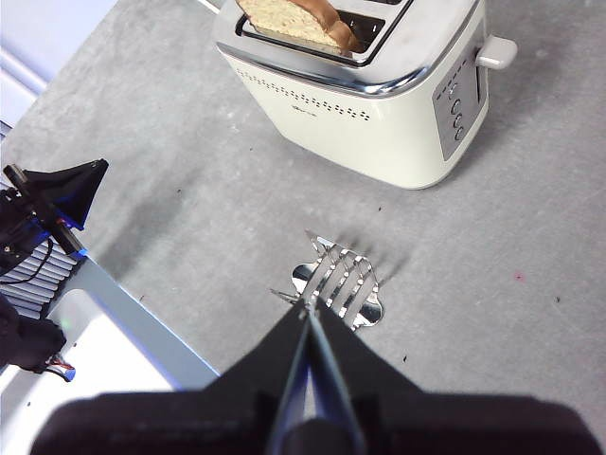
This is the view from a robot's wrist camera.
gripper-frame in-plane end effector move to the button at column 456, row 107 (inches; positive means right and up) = +5.1, +1.3
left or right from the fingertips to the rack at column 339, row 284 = right
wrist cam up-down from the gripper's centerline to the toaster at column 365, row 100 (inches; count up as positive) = +1.7
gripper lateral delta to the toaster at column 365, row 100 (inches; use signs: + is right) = +1.7
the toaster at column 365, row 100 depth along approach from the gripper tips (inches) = 9.7
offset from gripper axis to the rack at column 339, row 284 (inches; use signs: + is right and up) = +1.2, -6.1
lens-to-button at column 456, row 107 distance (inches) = 14.9
